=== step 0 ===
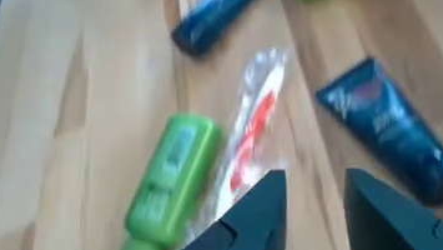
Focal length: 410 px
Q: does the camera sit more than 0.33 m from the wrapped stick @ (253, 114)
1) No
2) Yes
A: 1
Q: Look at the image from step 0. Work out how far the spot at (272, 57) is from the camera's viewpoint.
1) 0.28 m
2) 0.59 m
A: 1
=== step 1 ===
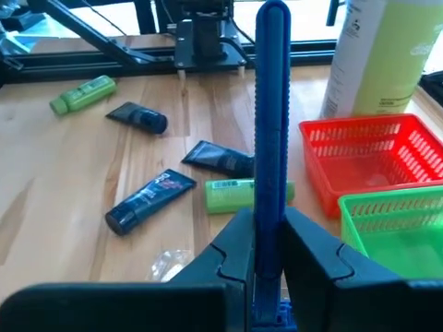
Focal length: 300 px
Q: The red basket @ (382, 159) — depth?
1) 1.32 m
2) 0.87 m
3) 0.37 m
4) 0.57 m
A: 3
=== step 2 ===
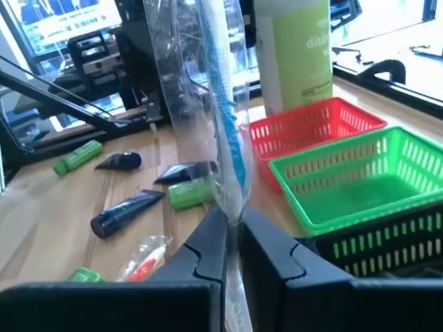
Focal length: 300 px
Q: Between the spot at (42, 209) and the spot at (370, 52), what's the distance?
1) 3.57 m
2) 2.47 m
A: 1
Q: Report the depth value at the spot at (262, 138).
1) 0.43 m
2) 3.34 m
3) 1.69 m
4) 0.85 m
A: 1
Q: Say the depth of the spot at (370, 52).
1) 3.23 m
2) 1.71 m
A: 1
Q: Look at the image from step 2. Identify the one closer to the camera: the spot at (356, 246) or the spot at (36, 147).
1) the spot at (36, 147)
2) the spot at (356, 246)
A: 2
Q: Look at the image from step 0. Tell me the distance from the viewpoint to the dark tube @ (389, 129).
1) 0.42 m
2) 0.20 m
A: 2
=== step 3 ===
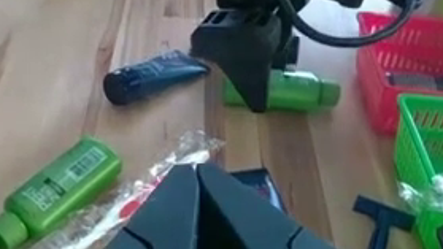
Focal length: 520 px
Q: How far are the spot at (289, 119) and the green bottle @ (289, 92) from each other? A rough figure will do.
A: 0.02 m
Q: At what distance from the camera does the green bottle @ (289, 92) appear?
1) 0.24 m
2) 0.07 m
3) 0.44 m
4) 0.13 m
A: 3
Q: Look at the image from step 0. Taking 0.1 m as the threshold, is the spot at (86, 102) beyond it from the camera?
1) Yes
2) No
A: 1
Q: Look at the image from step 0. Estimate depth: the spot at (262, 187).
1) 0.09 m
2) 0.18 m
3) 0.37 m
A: 1
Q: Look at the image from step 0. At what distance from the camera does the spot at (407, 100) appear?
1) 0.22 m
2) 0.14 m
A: 1
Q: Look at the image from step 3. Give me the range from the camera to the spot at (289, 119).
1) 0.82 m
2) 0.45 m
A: 2
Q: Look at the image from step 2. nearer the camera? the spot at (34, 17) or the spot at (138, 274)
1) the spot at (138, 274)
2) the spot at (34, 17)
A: 1
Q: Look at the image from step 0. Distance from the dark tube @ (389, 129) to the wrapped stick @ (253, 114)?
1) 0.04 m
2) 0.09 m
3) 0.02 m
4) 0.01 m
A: 2
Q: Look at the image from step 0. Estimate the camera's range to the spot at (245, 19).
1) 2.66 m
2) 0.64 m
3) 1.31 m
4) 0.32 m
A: 4
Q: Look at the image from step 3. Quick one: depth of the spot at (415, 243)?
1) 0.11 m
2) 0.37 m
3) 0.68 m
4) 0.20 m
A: 2
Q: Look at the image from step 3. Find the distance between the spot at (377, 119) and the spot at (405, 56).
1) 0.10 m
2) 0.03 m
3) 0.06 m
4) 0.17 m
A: 1
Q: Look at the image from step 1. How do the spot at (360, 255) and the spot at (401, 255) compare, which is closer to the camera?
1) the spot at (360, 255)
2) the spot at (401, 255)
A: 1
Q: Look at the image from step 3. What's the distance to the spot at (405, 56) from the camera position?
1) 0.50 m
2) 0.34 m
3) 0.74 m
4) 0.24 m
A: 1
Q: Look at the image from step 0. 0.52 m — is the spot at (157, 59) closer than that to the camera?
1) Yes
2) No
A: 1
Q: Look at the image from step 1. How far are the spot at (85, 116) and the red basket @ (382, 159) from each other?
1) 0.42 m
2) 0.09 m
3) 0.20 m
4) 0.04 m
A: 1
